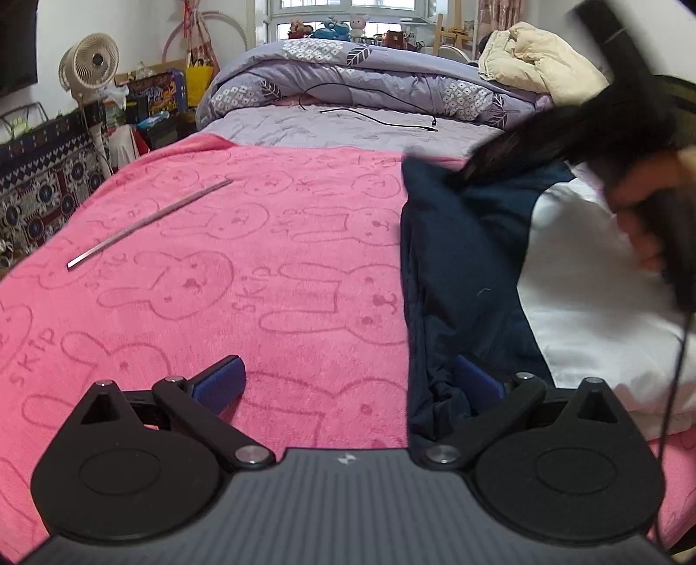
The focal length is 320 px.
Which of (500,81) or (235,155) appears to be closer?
(235,155)

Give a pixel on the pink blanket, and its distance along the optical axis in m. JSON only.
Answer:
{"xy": [261, 283], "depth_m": 0.216}

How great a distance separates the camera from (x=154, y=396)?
8.1cm

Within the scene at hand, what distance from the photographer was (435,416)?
122 millimetres

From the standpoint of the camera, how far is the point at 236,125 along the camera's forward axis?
68.0 cm

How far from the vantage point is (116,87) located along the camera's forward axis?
3.963 ft

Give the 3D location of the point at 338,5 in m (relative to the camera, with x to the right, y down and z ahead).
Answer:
(-0.102, -2.551, 2.173)

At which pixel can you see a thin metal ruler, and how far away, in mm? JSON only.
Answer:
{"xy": [145, 221], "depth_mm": 278}

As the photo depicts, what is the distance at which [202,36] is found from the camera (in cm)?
166.5

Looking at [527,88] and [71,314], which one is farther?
[527,88]

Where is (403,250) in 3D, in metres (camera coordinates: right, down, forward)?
(0.040, -0.025, 0.243)

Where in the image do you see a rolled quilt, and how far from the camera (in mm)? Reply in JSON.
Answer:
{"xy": [370, 70], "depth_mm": 836}

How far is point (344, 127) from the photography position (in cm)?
67.2

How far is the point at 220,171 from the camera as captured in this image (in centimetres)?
41.2

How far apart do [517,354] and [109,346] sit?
0.746ft

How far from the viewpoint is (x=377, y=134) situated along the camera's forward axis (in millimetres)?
631

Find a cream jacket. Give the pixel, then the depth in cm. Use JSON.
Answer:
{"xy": [544, 61], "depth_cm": 74.6}

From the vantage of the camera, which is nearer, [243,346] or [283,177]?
[243,346]

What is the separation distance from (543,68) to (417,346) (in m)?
1.10

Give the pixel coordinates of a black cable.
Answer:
[386,123]

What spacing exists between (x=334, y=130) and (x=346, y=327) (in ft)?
1.89

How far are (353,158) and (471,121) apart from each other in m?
0.63

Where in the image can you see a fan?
(89, 65)
